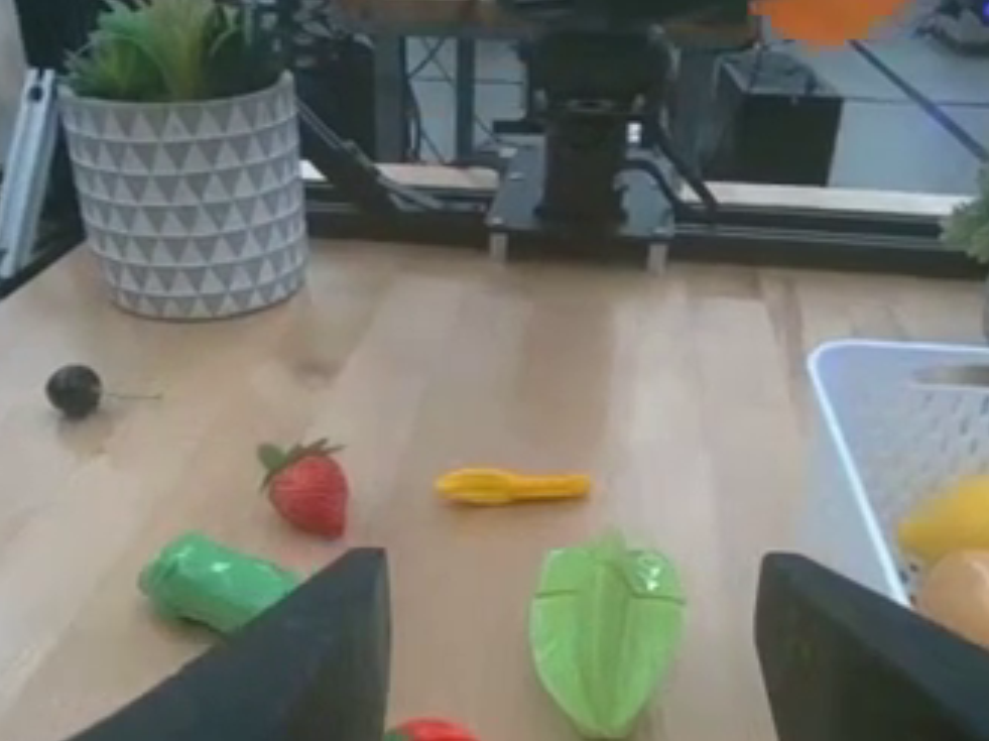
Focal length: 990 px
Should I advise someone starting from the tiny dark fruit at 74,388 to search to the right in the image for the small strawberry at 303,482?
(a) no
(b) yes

(b) yes

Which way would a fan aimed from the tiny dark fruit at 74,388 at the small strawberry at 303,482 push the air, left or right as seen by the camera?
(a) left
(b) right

(b) right

